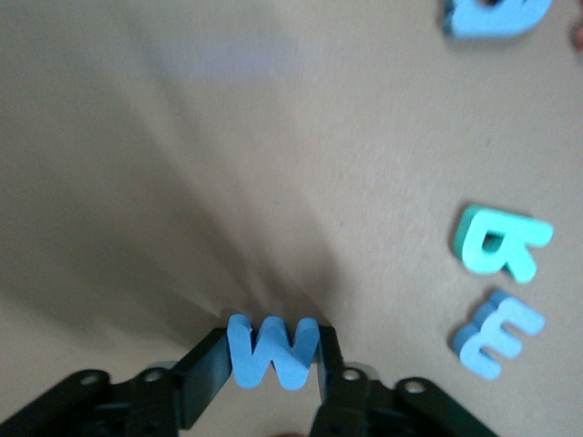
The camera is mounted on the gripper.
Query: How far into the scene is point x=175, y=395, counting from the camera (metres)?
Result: ~0.105 m
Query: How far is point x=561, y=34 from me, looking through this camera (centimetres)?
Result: ~12.4 cm
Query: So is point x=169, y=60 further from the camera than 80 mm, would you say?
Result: yes
